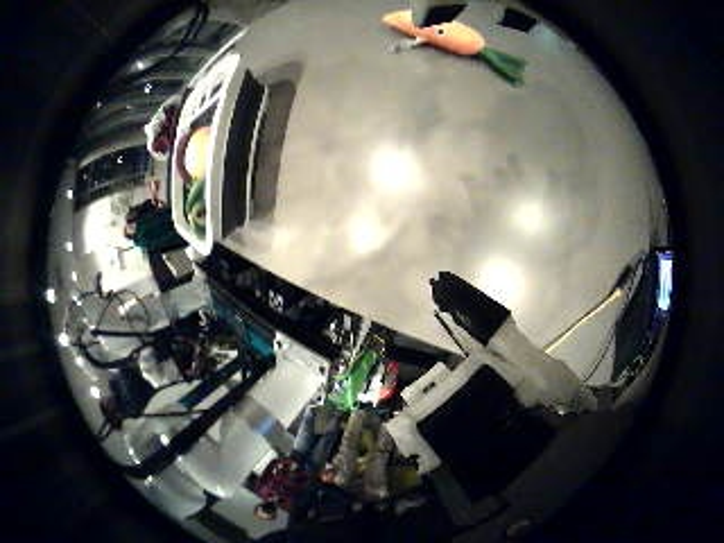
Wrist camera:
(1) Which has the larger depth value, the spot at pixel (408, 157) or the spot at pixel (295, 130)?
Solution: the spot at pixel (295, 130)
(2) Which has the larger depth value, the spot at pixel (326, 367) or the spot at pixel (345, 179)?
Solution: the spot at pixel (326, 367)
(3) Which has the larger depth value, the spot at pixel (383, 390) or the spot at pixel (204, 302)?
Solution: the spot at pixel (383, 390)
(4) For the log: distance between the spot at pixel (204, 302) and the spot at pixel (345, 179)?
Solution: approximately 58.8 cm
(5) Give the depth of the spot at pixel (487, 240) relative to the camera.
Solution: approximately 18.1 cm
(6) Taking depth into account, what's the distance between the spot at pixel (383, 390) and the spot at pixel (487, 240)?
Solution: approximately 122.7 cm
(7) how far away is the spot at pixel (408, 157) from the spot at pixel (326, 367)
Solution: approximately 35.5 cm
